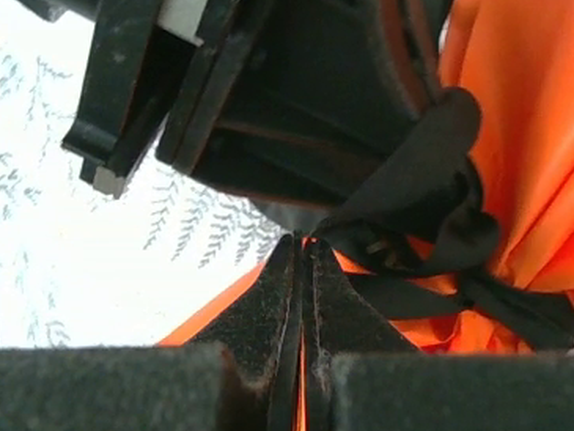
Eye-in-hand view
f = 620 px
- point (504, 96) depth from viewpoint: 168 mm.
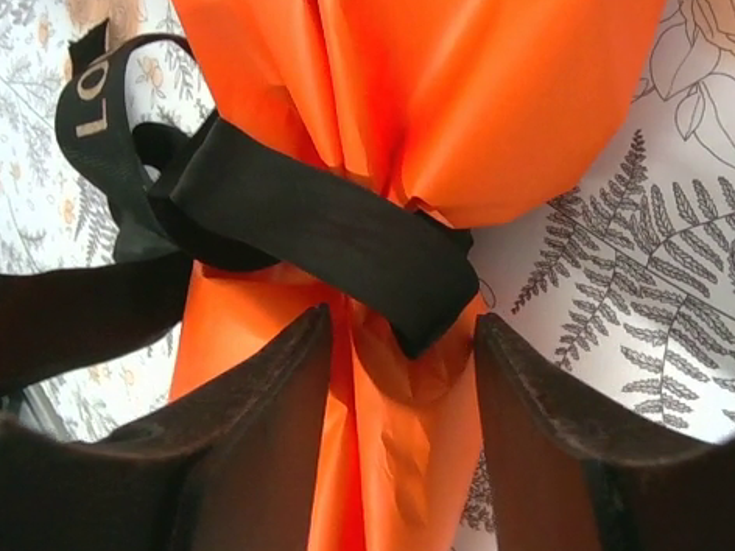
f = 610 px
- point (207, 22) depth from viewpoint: 152 mm.
